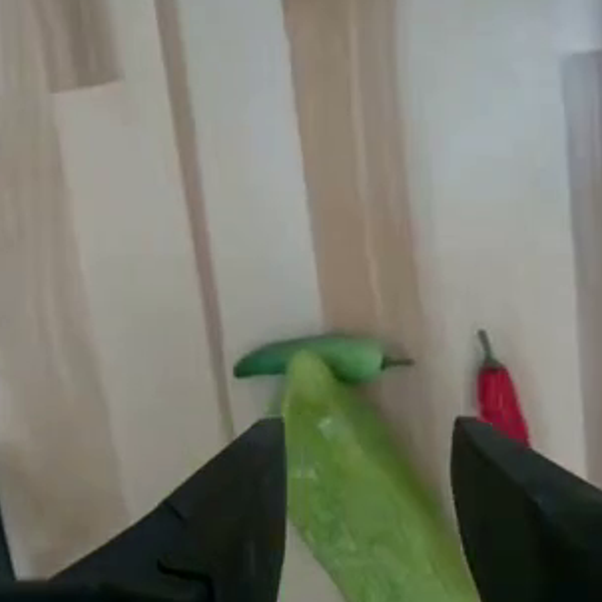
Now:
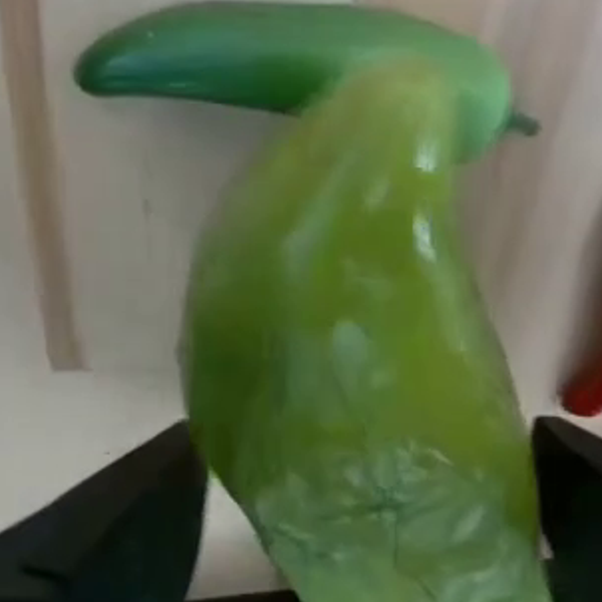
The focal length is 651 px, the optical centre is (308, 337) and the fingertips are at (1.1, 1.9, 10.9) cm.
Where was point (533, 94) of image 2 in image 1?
[408, 348]
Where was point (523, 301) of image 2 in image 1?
[446, 443]
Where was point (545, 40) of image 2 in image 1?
[404, 328]
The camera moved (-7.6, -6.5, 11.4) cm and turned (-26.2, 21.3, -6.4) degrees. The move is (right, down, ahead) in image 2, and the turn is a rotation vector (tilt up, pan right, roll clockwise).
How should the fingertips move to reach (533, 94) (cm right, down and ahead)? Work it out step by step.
Match in image 1: (408, 348)
Lens distortion: small
With the camera's turn undone = (408, 348) rotated by (26.2, -21.3, 6.4) degrees = (173, 23)
Shift in x = 173 − 533 = -360 px
Pixels from centre = 173 − 308 = -135 px
Depth = (focal length × move right − pixels from centre × move ahead) ÷ shift = (651 × (-7.6) − (-135) × 11.4) ÷ (-360) = (-4947.6 − (-1539)) ÷ (-360) = -3408.6 ÷ (-360) = 9.5 cm
Right of the camera = (x − centre x) × depth ÷ focal length = (533 − 308) × 9.5 ÷ 651 = 3.3 cm
Down from the camera = (y − centre y) × depth ÷ focal length = (94 − 337) × 9.5 ÷ 651 = -3.5 cm
Offset = (right, down, depth) − fingertips = (3.3, -3.5, 9.5) − (1.1, 1.9, 10.9) = (2.2, -5.4, -1.4) cm
Between the fingers? no
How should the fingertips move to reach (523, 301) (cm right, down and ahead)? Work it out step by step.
Match in image 1: (446, 443)
Lens distortion: small
With the camera's turn undone = (446, 443) rotated by (26.2, -21.3, 6.4) degrees = (202, 137)
Shift in x = 202 − 523 = -321 px
Pixels from centre = 202 − 308 = -106 px
Depth = (focal length × move right − pixels from centre × move ahead) ÷ shift = (651 × (-7.6) − (-106) × 11.4) ÷ (-321) = (-4947.6 − (-1208.4)) ÷ (-321) = -3739.2 ÷ (-321) = 11.6 cm
Right of the camera = (x − centre x) × depth ÷ focal length = (523 − 308) × 11.6 ÷ 651 = 3.8 cm
Down from the camera = (y − centre y) × depth ÷ focal length = (301 − 337) × 11.6 ÷ 651 = -0.6 cm
Offset = (right, down, depth) − fingertips = (3.8, -0.6, 11.6) − (1.1, 1.9, 10.9) = (2.7, -2.5, 0.7) cm
Between the fingers? no
